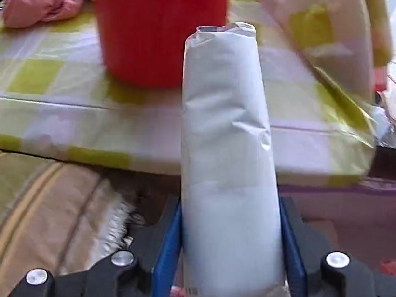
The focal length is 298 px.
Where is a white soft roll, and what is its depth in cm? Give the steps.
Location: (227, 153)
Edges: (181, 188), (275, 176)
Size in pixels = √((275 − 181)² + (188 − 176)²) = 95 px
True size ≈ 3.6 cm
Depth = focal length × true size / size in pixels = 298 × 3.6 / 95 = 11.3 cm
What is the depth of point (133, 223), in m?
0.23
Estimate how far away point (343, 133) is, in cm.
27.2
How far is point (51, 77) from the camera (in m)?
0.28
